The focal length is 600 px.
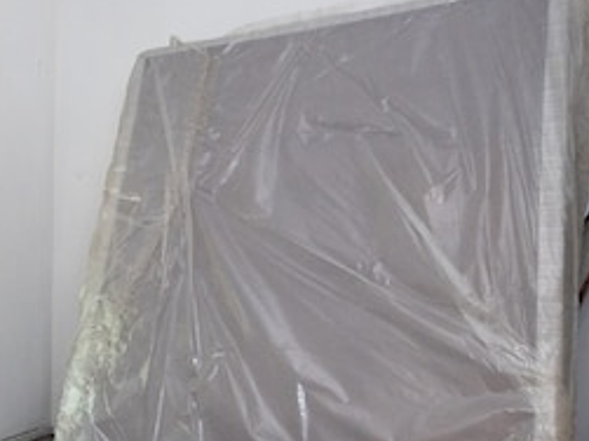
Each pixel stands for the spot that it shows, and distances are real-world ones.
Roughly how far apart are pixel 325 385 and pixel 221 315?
0.30 meters

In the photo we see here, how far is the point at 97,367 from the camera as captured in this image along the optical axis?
156 cm

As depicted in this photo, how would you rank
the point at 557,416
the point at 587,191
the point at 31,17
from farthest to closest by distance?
the point at 31,17 > the point at 587,191 > the point at 557,416

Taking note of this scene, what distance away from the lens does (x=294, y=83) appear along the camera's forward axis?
170cm

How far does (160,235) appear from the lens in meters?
1.63

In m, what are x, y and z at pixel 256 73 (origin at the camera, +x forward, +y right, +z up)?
(1.74, -0.12, 0.41)

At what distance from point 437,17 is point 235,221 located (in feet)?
2.28

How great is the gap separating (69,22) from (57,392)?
1495 millimetres

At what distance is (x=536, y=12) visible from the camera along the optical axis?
159 centimetres

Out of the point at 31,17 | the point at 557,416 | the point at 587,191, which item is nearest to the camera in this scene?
the point at 557,416

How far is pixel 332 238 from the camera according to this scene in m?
1.53

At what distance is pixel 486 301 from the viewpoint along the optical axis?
4.63 feet

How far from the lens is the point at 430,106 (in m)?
1.58

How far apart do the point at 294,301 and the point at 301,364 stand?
0.51ft

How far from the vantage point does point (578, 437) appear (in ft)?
5.76

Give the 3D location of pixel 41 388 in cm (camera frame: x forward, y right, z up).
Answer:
(218, -100, -67)

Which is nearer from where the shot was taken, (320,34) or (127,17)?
(320,34)

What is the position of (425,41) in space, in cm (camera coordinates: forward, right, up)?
(164, 29, 43)

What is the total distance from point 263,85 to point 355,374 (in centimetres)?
81

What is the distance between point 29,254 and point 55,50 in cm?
84

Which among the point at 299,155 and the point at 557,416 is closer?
the point at 557,416

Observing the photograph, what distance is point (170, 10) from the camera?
2194 mm

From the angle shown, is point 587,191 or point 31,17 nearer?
point 587,191
